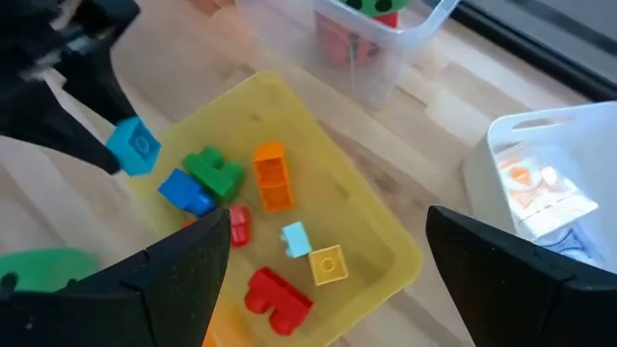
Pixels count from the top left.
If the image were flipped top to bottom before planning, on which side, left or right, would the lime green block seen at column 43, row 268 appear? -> left
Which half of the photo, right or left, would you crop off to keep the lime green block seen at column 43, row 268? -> right
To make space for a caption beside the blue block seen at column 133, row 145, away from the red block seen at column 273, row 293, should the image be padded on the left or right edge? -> left
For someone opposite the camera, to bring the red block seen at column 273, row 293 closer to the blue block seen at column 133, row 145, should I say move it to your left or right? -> right
